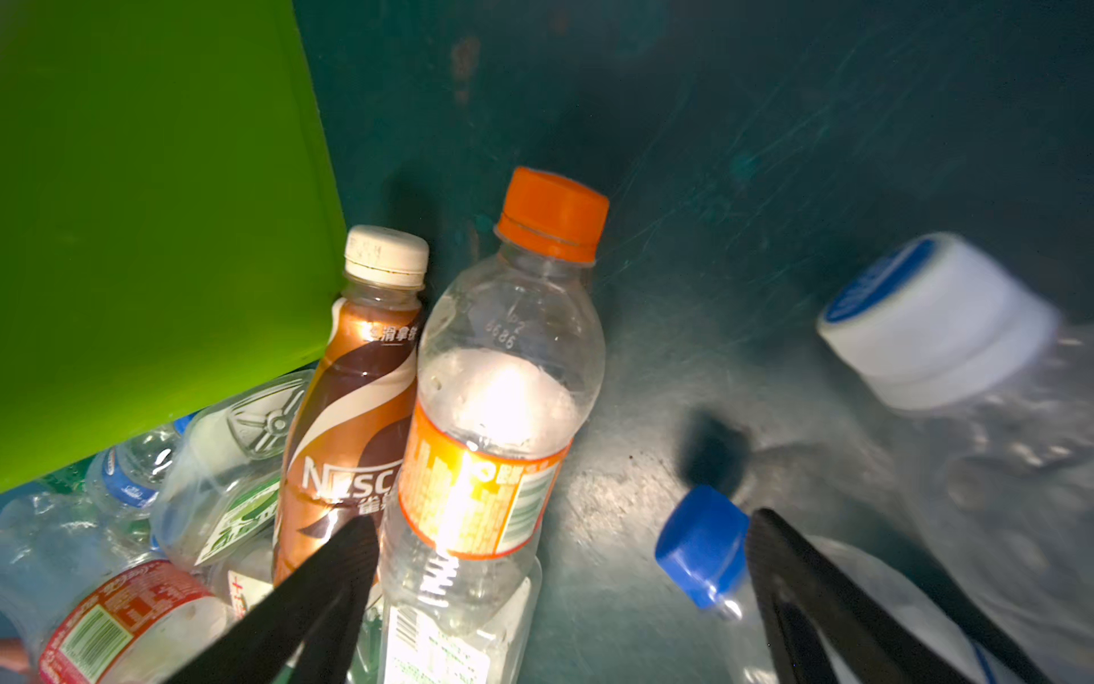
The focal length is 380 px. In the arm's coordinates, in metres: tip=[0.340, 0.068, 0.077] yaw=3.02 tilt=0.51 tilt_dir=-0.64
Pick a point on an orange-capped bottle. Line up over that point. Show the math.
Orange-capped bottle: at (503, 385)
Going straight down, the gripper lands at: (619, 414)
Gap right in the image ≈ -0.020 m
Gap up in the image ≈ 0.029 m
Image right, in the arm's axes = (cos(yaw), sin(yaw)) = (cos(3.02), sin(3.02)) = (-0.993, 0.121)
Image up, in the arm's axes = (-sin(yaw), cos(yaw)) = (-0.121, -0.993)
Move = gap right × image right + gap up × image up = -0.020 × (-0.993, 0.121) + 0.029 × (-0.121, -0.993) = (0.016, -0.031) m
Target = tip + move = (0.340, 0.068) + (0.016, -0.031) = (0.356, 0.037) m
Length of the move = √(0.016² + (-0.031)²) = 0.035 m
Lined up before the move (within 0.02 m)? 0.035 ≥ 0.02, so no
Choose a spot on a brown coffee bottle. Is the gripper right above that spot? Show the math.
Brown coffee bottle: at (349, 402)
Going straight down, the gripper lands at: (619, 414)
Gap right in the image ≈ -0.100 m
Gap up in the image ≈ 0.004 m
Image right, in the arm's axes = (cos(yaw), sin(yaw)) = (cos(3.02), sin(3.02)) = (-0.993, 0.121)
Image up, in the arm's axes = (-sin(yaw), cos(yaw)) = (-0.121, -0.993)
Move = gap right × image right + gap up × image up = -0.100 × (-0.993, 0.121) + 0.004 × (-0.121, -0.993) = (0.099, -0.016) m
Target = tip + move = (0.340, 0.068) + (0.099, -0.016) = (0.439, 0.052) m
Length of the move = √(0.099² + (-0.016)²) = 0.100 m
Lined up (within 0.02 m)? 0.100 ≥ 0.02, so no
